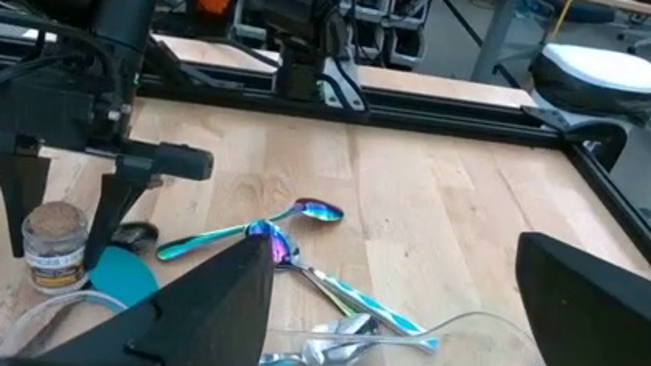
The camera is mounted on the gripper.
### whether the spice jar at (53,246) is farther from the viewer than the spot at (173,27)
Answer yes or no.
no

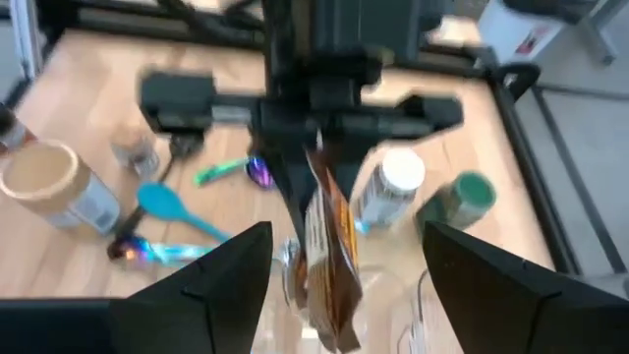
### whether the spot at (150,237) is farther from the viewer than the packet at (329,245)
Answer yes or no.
yes

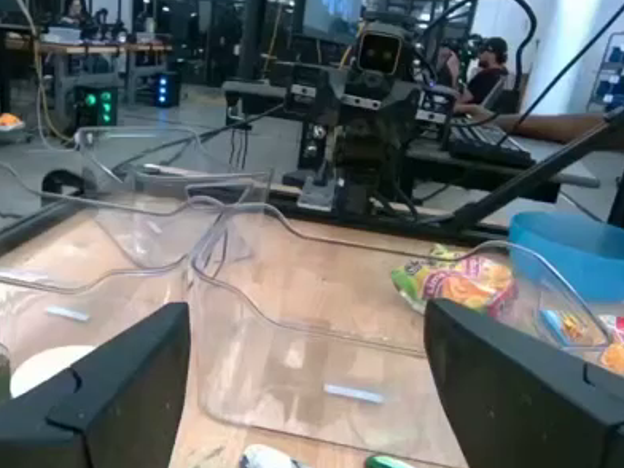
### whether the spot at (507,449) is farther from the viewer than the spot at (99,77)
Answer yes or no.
no

